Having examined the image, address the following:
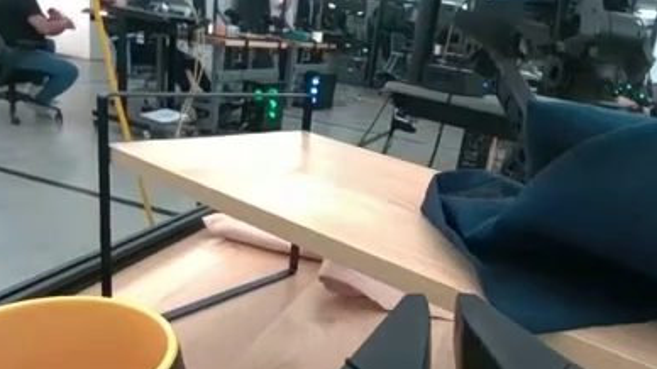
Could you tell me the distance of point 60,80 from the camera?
12.586 ft

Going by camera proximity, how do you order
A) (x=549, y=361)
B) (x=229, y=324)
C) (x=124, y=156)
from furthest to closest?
(x=229, y=324), (x=124, y=156), (x=549, y=361)

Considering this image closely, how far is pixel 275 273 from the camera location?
549mm

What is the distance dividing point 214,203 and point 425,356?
0.275 m

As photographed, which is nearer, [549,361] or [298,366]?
[549,361]

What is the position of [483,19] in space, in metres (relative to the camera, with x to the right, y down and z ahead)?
(0.162, -0.171, 0.568)

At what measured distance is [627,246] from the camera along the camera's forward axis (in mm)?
200

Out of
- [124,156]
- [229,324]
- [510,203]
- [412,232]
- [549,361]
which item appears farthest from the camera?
[229,324]

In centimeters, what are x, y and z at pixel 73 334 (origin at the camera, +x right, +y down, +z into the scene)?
(-11.3, 6.8, 25.5)

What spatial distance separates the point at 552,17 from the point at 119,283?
47.4 centimetres

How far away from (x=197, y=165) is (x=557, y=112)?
0.237 m

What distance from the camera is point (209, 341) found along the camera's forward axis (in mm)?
427

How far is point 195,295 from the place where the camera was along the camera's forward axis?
0.490 m

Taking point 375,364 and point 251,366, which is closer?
point 375,364

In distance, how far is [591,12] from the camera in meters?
0.496

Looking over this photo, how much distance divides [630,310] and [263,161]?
10.52 inches

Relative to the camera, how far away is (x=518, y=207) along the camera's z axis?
0.230 m

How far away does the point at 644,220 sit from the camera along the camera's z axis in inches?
7.51

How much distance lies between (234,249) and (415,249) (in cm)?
34.4

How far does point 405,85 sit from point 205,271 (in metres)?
0.910

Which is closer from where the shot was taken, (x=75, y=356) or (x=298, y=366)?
(x=75, y=356)

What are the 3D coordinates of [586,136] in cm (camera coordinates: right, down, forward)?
(11.2, -2.1, 22.9)

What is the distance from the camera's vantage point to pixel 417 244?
0.285 metres
